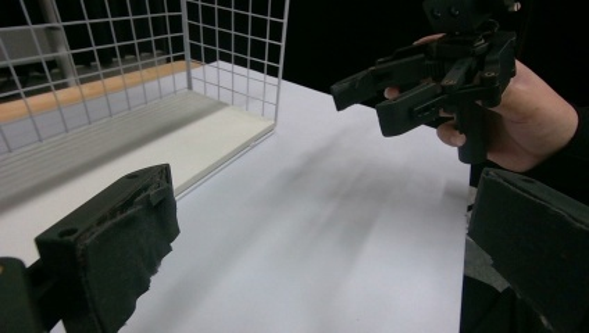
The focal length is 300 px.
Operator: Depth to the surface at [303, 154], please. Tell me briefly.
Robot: Relative to the camera, the surface at [303, 154] sits at a depth of 37.6 centimeters.
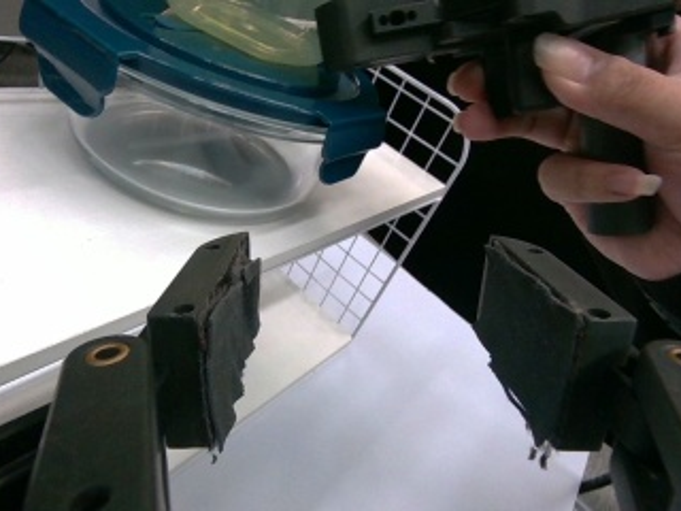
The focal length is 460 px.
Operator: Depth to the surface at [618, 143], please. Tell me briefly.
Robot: Relative to the camera, the surface at [618, 143] sits at a depth of 20.2 centimeters.
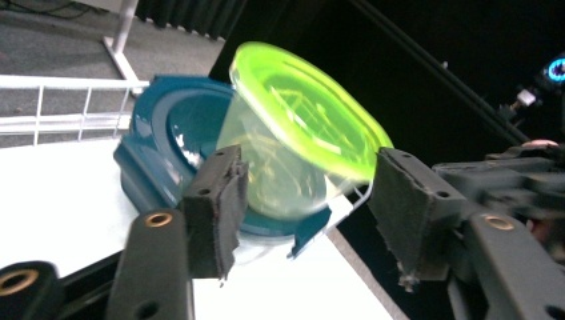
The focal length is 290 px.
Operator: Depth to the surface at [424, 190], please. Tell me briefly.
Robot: Relative to the camera, the surface at [424, 190] sits at a depth of 7.7 centimeters.
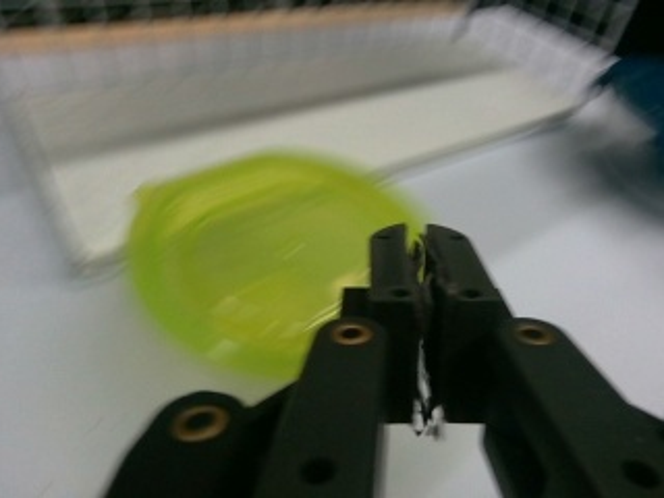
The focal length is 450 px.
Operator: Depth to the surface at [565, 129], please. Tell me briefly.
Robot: Relative to the camera, the surface at [565, 129] sits at a depth of 37.3 centimeters.
